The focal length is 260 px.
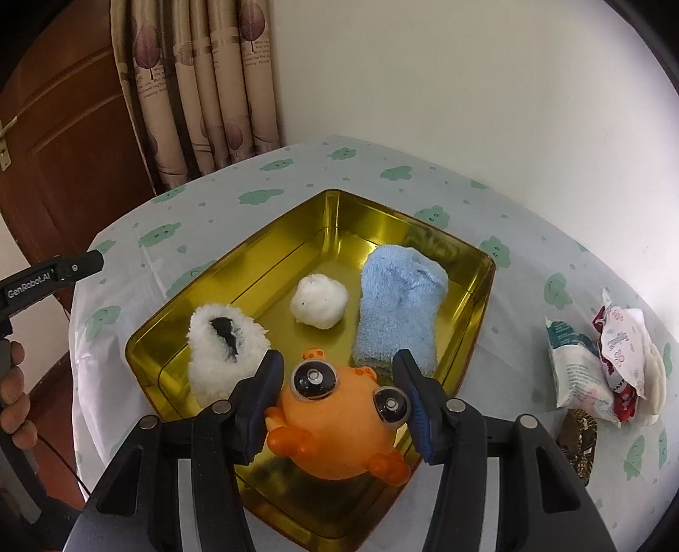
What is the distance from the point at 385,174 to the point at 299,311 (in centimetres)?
31.0

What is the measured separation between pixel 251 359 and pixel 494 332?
0.659 feet

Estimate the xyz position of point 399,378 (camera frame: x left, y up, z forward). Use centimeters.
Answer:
(-2.5, -3.7, 9.9)

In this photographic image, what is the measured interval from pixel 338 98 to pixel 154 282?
56.3 centimetres

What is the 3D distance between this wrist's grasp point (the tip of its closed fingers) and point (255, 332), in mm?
48

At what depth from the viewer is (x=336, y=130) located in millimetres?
575

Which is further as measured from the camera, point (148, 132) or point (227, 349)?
point (148, 132)

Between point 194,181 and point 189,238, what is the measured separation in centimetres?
19.2

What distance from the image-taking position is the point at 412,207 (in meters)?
0.33

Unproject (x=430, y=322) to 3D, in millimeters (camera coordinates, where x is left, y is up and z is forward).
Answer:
(-63, -23, 167)

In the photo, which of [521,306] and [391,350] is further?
[521,306]

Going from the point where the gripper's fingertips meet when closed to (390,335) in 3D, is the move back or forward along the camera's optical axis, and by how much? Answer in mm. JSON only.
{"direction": "forward", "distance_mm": 30}

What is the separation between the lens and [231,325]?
0.14 metres

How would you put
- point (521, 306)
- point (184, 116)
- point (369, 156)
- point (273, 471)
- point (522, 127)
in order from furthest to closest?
point (184, 116), point (369, 156), point (522, 127), point (521, 306), point (273, 471)

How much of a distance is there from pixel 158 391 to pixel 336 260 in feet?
0.65

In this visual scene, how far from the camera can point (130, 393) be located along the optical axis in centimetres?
14.0

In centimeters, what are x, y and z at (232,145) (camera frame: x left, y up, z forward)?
(31.9, 43.1, 66.6)

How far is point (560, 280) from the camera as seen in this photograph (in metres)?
0.24

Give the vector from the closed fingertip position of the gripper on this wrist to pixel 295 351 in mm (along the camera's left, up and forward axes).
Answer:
(33, -11, 62)

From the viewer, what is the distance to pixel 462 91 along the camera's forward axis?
31.1 cm

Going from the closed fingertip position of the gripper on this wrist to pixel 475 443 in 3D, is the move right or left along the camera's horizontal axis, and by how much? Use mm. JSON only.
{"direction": "right", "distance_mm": 37}

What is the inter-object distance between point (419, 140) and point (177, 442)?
1.793ft

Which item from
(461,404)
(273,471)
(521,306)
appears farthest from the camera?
(521,306)

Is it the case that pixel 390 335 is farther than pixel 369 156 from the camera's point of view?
No

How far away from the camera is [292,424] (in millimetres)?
79

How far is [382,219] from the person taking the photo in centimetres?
24.7

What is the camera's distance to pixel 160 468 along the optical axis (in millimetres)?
46
